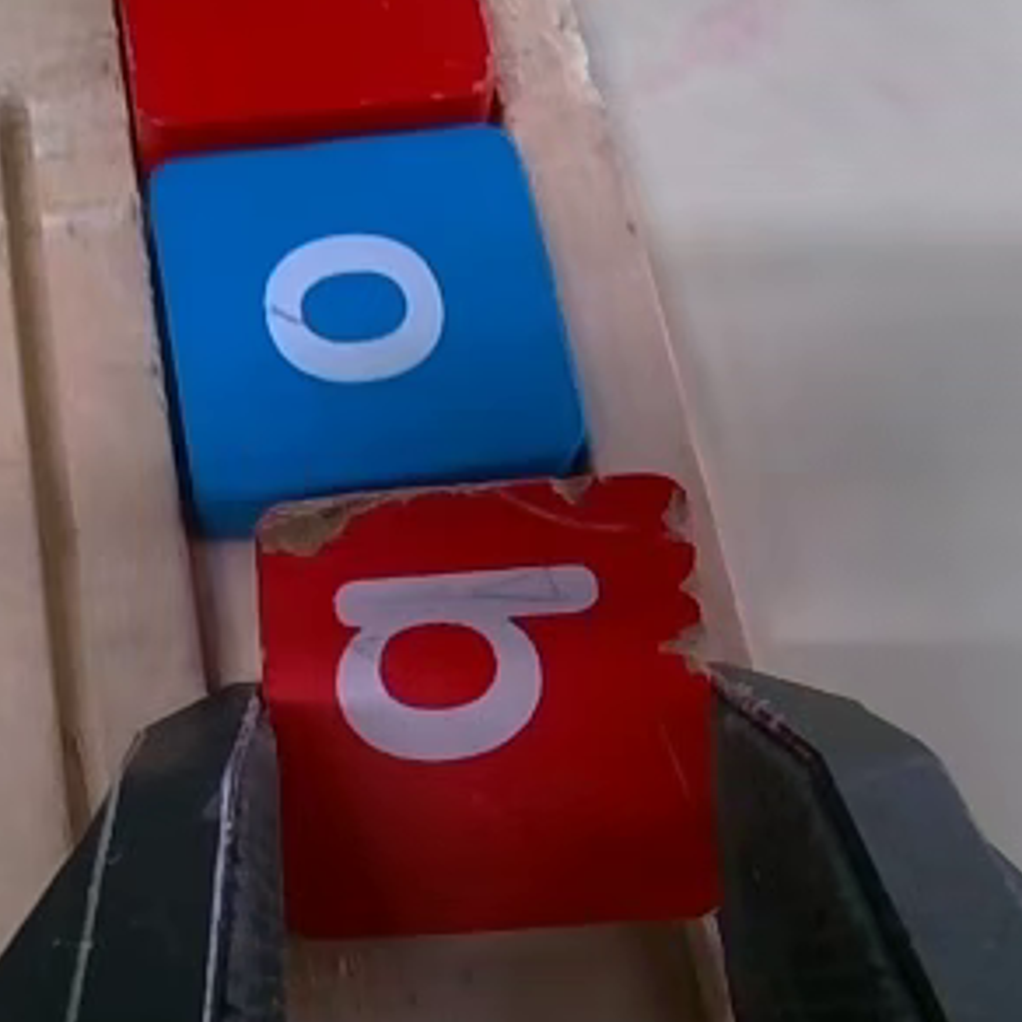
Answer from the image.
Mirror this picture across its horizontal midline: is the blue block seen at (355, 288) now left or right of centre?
left
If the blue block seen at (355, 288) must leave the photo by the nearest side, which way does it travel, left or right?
left
